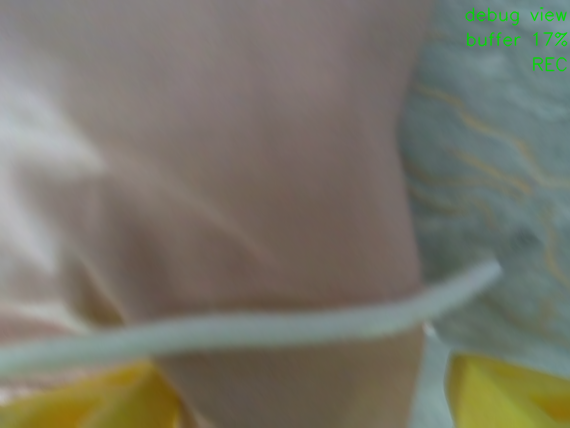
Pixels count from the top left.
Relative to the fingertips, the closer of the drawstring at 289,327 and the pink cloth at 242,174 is the drawstring.
